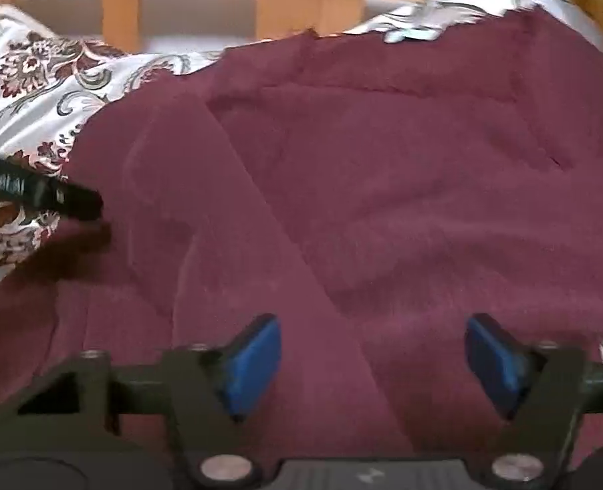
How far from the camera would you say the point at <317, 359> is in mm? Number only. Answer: 236
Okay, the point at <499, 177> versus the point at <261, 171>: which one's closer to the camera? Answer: point at <499, 177>
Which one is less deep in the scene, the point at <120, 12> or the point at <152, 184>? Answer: point at <152, 184>
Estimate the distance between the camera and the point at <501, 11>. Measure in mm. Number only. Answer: 372
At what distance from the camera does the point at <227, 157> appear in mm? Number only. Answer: 330
